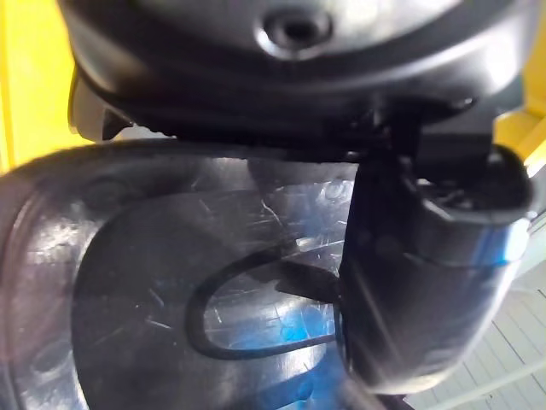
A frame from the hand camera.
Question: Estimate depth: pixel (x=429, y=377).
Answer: 6.9 cm

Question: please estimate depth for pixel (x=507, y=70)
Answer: 4.8 cm

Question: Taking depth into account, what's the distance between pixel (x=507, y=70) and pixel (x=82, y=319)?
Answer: 12.7 cm

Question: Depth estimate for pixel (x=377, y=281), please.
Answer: 6.4 cm

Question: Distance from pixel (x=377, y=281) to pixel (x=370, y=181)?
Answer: 2.5 cm

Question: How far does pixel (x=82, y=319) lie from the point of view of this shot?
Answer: 8.1 cm

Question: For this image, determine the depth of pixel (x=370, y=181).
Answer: 6.0 cm

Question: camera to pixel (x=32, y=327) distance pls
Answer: 7.1 cm

